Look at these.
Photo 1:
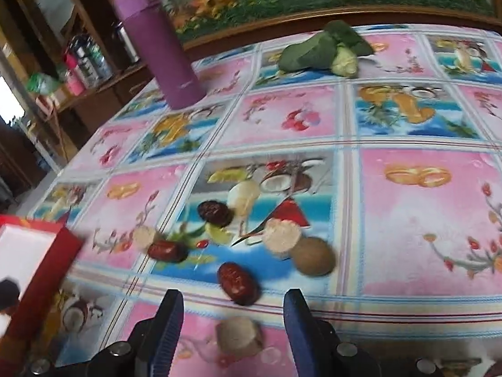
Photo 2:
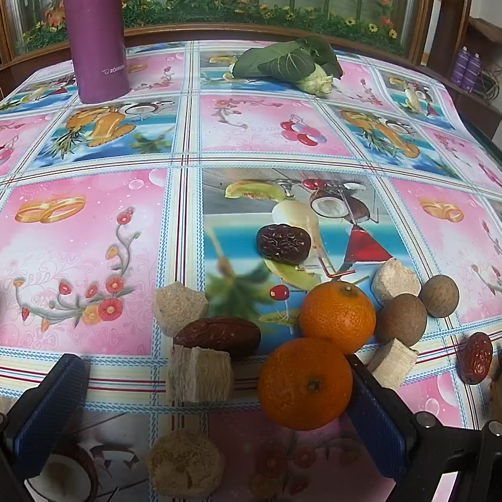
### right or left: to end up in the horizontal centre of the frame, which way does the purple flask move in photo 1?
right

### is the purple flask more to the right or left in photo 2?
left

